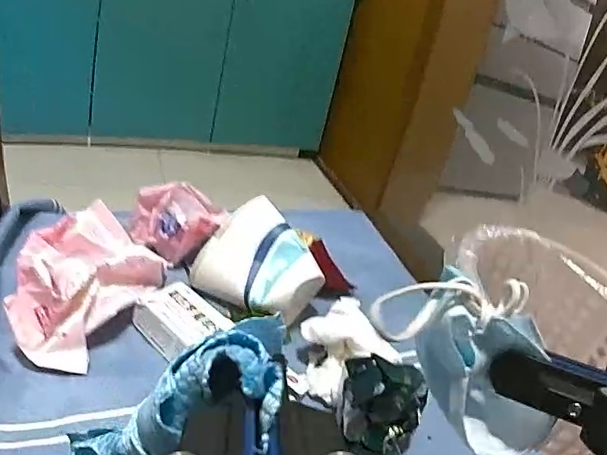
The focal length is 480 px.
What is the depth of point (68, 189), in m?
1.304
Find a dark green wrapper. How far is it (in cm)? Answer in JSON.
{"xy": [376, 397], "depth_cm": 25.2}
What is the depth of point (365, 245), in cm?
49.8
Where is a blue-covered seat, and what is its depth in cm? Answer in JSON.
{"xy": [25, 405], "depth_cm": 26.7}
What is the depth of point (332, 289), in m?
0.422
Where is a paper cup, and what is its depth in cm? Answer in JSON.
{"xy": [259, 264], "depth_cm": 37.0}
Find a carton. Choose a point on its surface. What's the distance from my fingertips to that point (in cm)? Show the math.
Where the fingertips would meet: pixel (255, 377), depth ≈ 13.1 cm
Carton: pixel (181, 322), depth ≈ 32.8 cm
Forward = object depth - fingertip depth = 32.8 - 13.1 = 19.7 cm
Right of the fingertips ≈ -5.1 cm
Down from the fingertips ≈ 1.4 cm
Straight-line distance = √(forward² + right² + down²) = √(19.7² + (-5.1)² + 1.4²) = 20.4 cm
